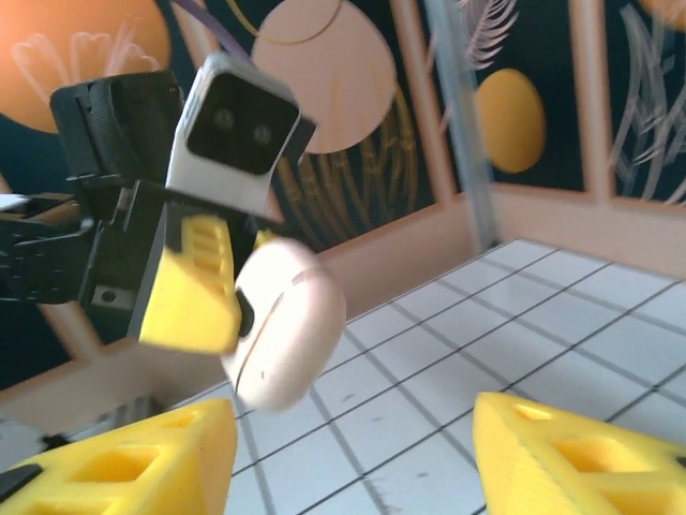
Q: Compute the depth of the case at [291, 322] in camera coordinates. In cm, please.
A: 12.2 cm
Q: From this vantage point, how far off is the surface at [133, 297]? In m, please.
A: 0.195 m
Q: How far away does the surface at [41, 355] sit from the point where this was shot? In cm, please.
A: 64.9 cm
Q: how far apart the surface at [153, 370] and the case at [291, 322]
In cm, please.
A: 68.8 cm
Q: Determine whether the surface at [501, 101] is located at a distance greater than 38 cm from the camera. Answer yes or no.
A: yes
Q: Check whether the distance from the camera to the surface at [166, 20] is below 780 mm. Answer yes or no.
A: yes
